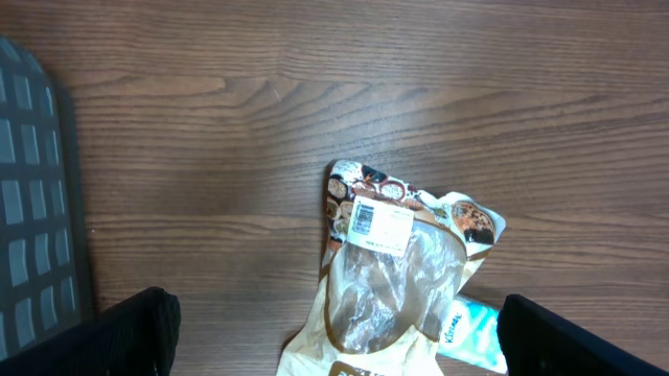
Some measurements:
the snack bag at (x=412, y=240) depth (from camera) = 10.7 in
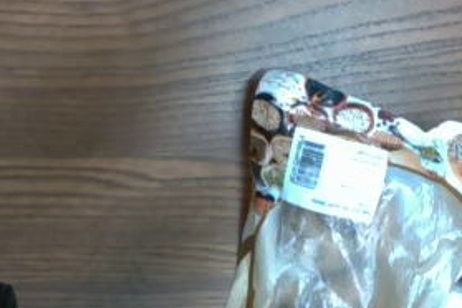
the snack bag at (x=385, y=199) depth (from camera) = 10.7 in
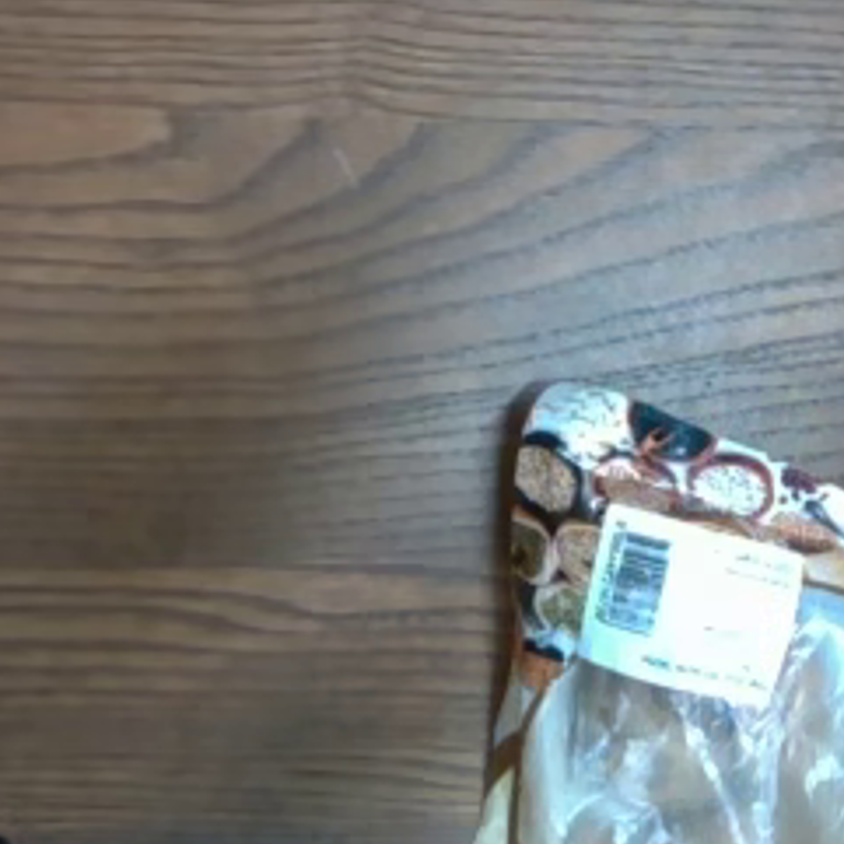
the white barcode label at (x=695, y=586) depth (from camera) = 10.7 in
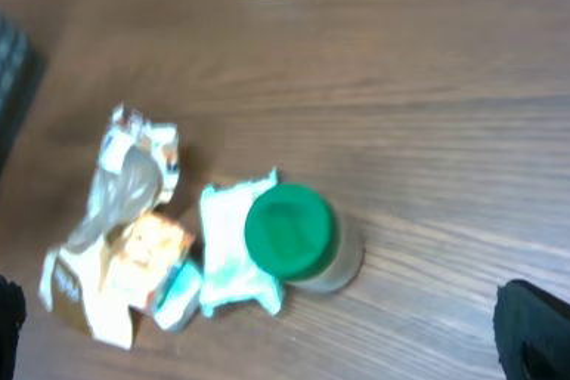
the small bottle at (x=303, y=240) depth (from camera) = 12.7 in
